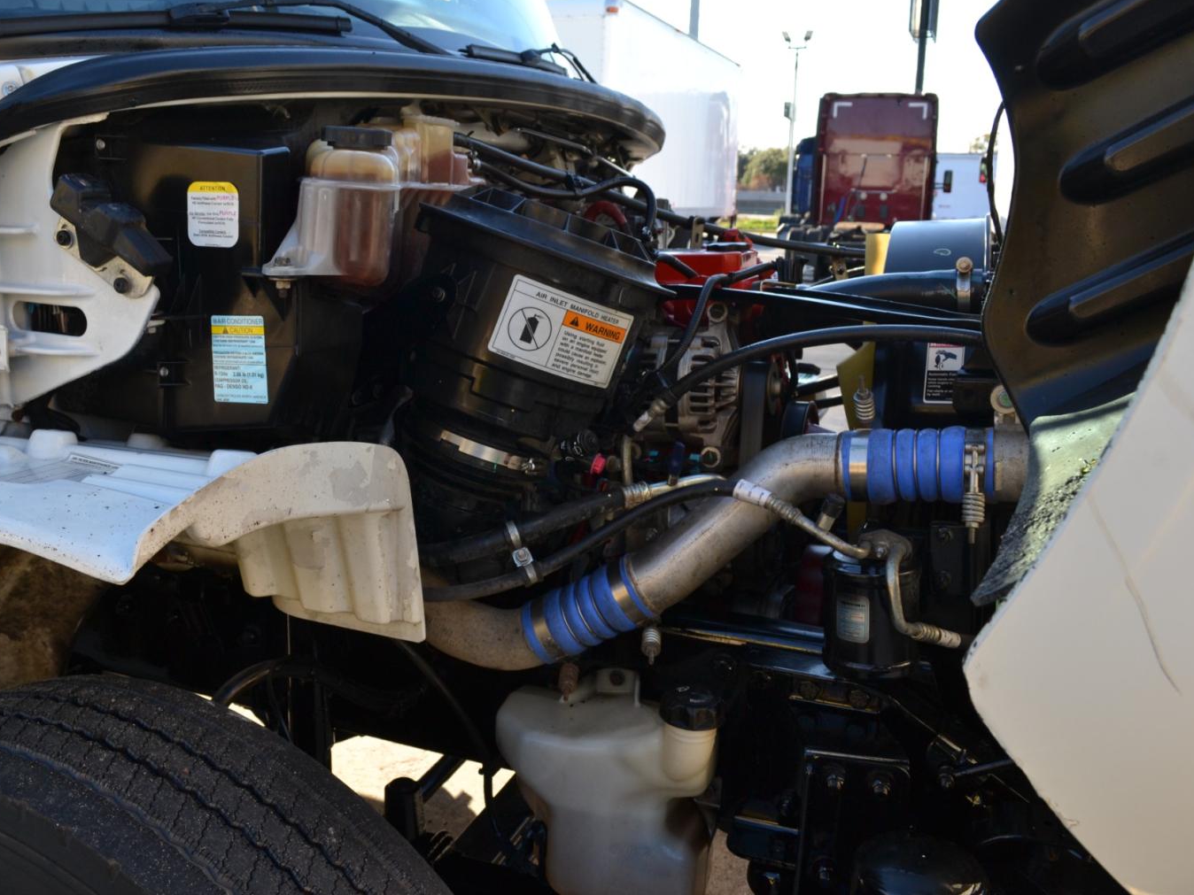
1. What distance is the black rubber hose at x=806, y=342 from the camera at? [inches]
93.5 in
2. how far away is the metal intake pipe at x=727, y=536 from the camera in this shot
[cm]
232.4 cm
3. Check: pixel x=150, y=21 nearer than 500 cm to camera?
Yep
